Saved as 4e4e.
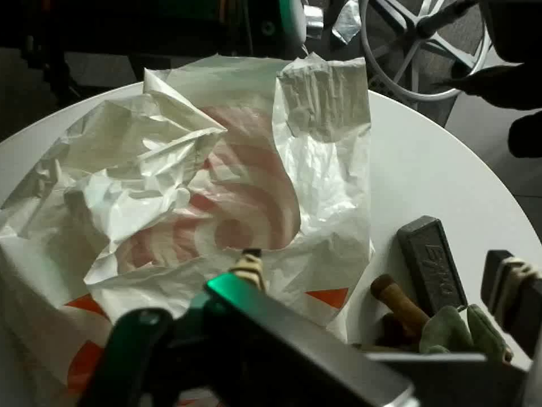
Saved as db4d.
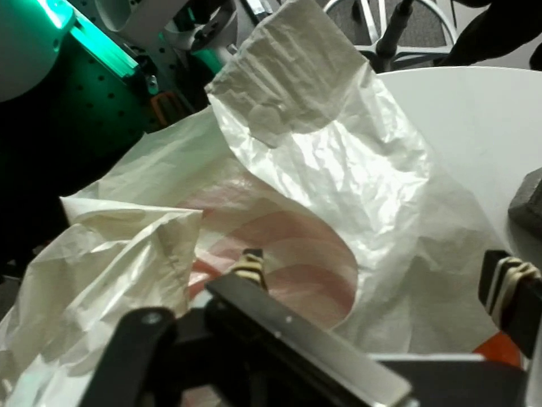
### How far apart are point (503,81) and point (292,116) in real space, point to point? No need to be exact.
27 cm.

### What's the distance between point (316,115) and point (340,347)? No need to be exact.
14 cm.

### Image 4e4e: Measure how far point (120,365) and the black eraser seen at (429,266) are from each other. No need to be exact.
47 cm.

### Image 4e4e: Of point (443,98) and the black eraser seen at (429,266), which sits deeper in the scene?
Point (443,98).

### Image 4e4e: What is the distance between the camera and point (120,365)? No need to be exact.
9 cm.

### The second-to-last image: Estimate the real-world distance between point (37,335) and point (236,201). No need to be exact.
22 cm.

